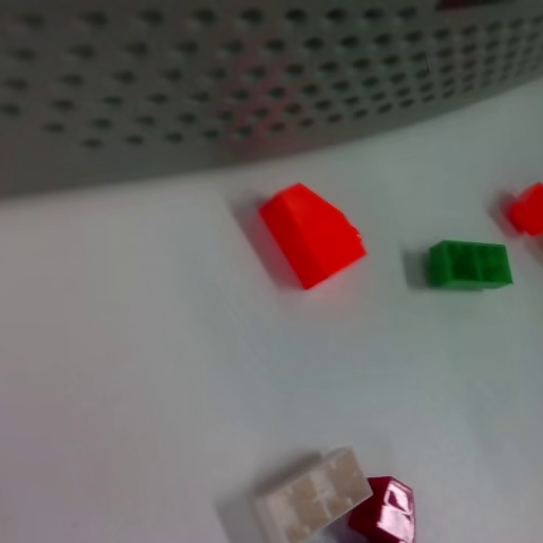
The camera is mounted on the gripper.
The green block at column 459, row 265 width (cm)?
About 1.8 centimetres

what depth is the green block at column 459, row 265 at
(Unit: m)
About 0.262 metres

